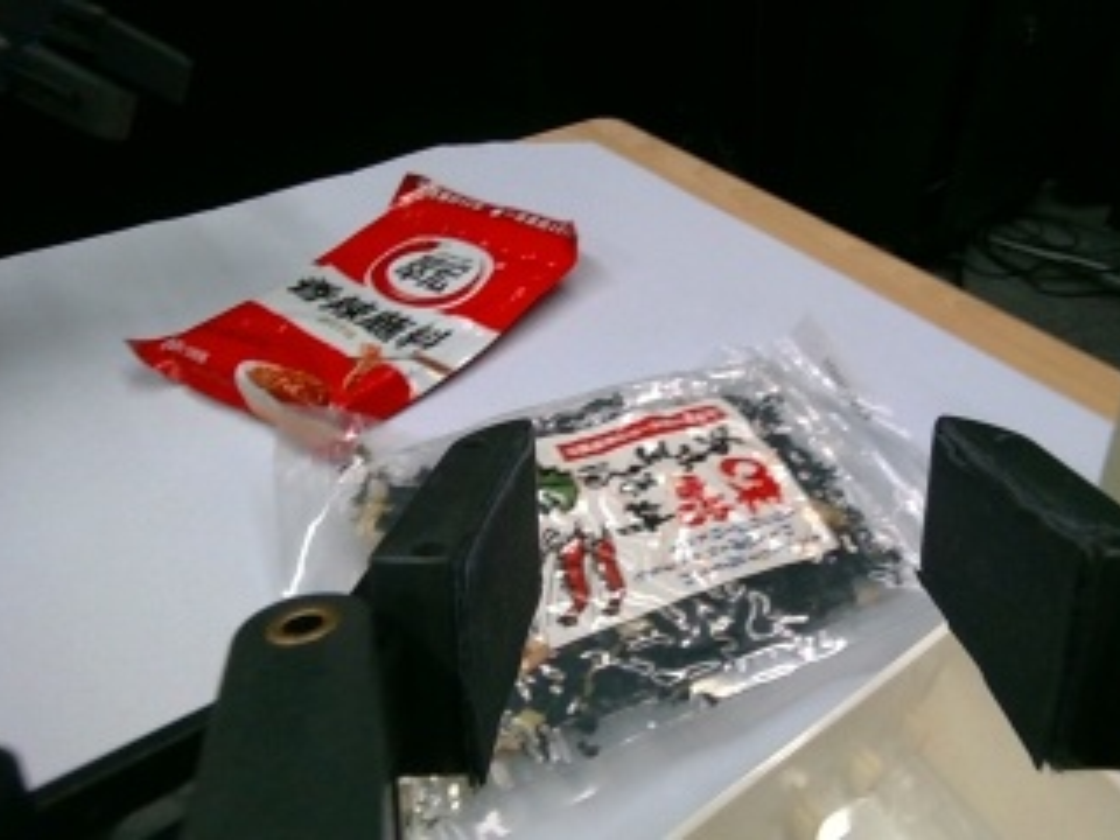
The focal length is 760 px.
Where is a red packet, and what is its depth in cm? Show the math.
Position in the image: (351, 341)
Endpoints: (221, 401), (537, 214)
Span in the image = √((537 − 221)² + (401 − 214)²) = 367 px
Actual span ≈ 21.5 cm
Depth = focal length × actual span ÷ span in the image = 760 × 21.5 ÷ 367 = 44.5 cm
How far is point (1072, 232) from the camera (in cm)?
194.1
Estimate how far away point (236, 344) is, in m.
0.387
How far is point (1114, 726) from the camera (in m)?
0.073
